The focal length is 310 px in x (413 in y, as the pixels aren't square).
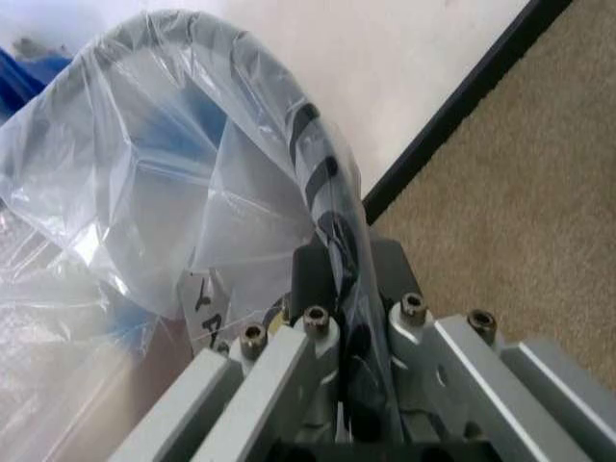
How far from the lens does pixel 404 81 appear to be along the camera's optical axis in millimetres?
422

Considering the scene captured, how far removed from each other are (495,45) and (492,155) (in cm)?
11.2

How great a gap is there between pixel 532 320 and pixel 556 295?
0.033 m

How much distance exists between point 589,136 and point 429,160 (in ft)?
0.637

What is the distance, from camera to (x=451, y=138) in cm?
48.7

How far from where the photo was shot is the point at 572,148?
384 mm

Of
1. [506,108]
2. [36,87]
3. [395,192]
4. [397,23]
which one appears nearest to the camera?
[36,87]

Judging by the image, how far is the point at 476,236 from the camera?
44.1cm

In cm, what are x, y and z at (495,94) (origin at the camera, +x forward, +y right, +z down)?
(45.5, 27.9, -15.4)

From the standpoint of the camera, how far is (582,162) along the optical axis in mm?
374

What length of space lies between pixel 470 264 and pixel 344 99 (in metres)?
0.248

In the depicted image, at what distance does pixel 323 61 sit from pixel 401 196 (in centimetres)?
23.8

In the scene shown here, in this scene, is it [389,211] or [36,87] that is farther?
[389,211]

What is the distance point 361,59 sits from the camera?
1.270 feet

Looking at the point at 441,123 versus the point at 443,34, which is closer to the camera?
the point at 443,34

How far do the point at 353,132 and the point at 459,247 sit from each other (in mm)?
200

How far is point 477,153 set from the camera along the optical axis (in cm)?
45.9

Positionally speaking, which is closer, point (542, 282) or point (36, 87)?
point (36, 87)

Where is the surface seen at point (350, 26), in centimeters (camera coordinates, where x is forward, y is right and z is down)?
(36.1, 5.2, -18.1)

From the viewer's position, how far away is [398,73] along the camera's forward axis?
16.23 inches

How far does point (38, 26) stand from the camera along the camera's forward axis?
10.89 inches

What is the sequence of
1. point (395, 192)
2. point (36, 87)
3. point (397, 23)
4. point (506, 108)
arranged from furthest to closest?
point (395, 192), point (506, 108), point (397, 23), point (36, 87)

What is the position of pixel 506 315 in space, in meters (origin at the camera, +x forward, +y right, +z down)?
(0.398, 0.258, 0.078)
